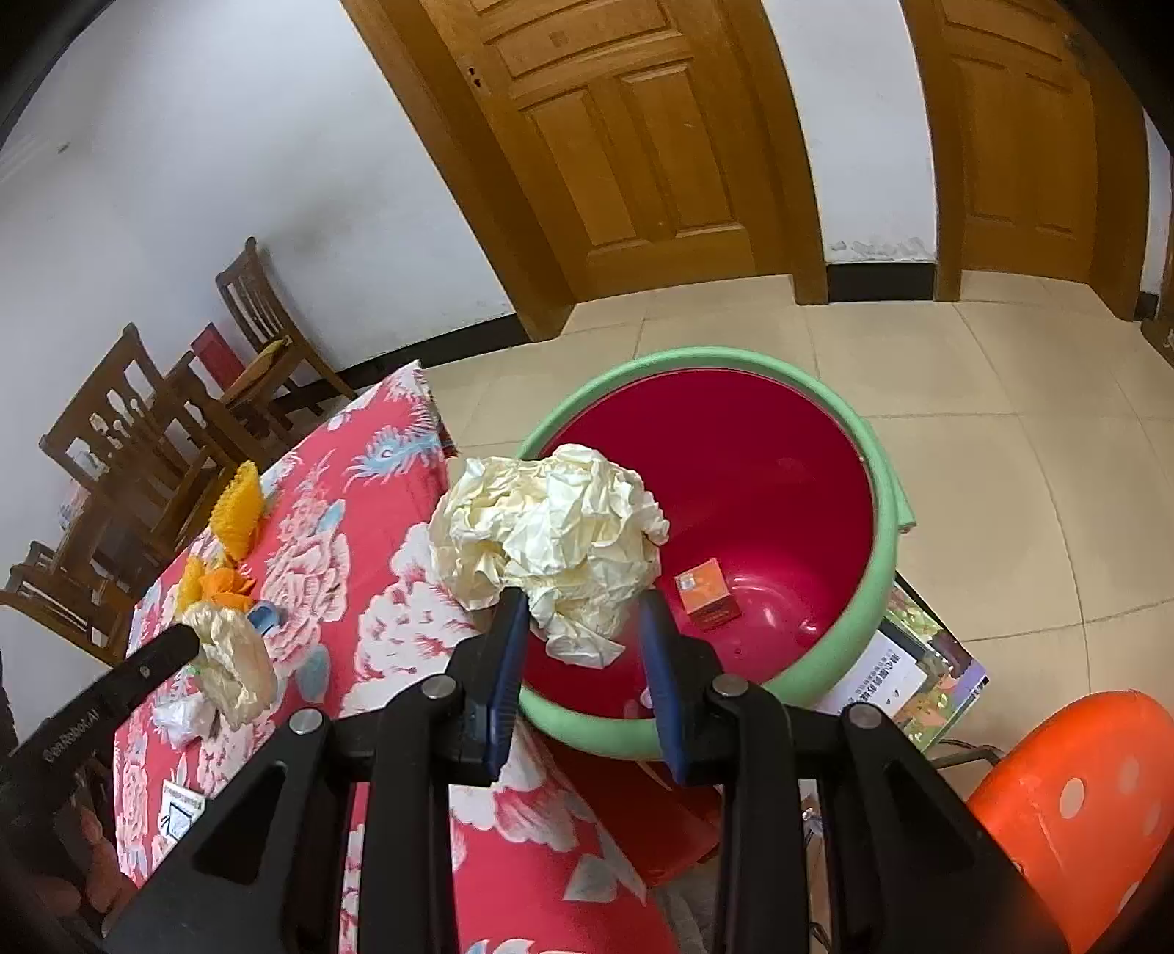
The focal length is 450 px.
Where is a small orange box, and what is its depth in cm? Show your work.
Pixel: (705, 595)
Edges: (683, 608), (727, 587)
Span in the image = √((727 − 683)² + (608 − 587)²) = 49 px
Physical span ≈ 4.5 cm
Distance = focal length × physical span / span in the image = 450 × 4.5 / 49 = 41.3 cm
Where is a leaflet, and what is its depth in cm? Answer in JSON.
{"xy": [910, 668], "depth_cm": 30.6}
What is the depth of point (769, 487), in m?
0.338
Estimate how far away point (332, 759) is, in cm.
5.9
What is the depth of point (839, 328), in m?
1.018
